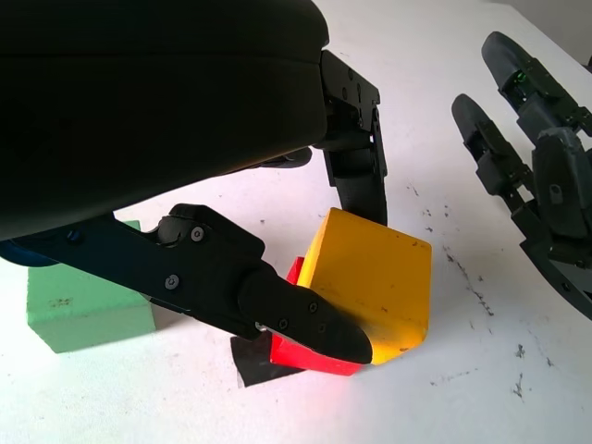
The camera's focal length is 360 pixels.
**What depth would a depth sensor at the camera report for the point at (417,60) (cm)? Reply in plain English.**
The z-distance from the camera to the point at (417,60) is 51.8 centimeters.

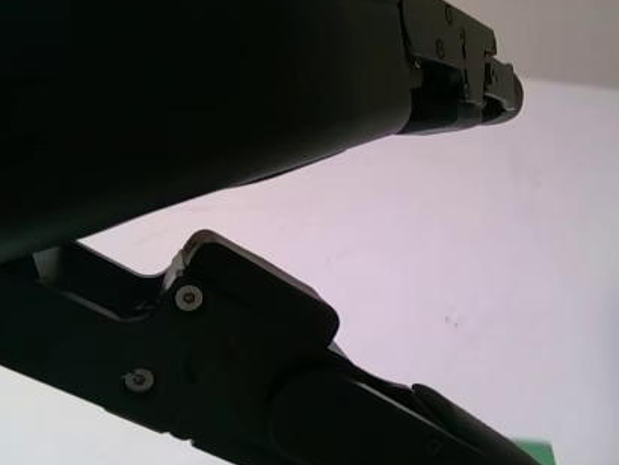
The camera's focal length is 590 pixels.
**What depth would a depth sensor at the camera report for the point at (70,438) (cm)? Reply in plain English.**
The z-distance from the camera to the point at (70,438) is 26.1 centimeters.

